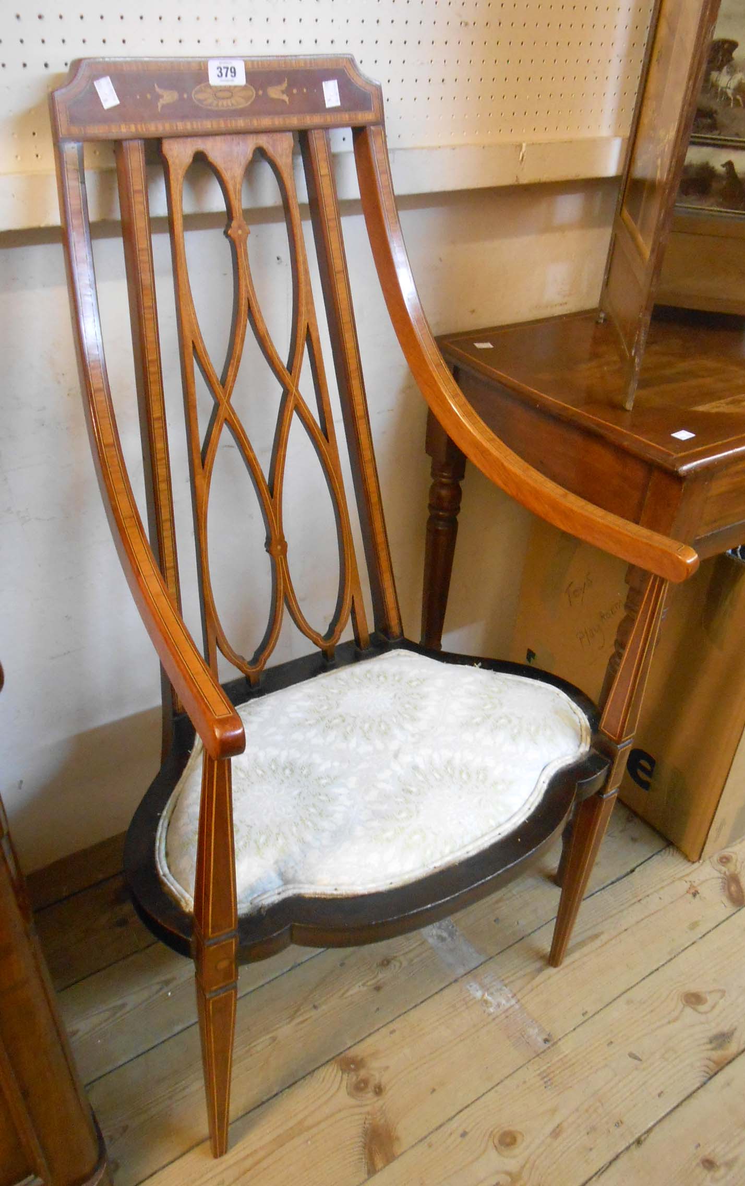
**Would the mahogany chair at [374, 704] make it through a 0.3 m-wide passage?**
no

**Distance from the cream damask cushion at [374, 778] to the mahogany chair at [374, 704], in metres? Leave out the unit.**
0.12

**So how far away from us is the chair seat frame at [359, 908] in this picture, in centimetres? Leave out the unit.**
116

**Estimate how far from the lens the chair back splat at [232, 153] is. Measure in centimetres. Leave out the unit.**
127

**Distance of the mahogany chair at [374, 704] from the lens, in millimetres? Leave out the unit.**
1357

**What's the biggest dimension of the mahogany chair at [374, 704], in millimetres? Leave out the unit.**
994

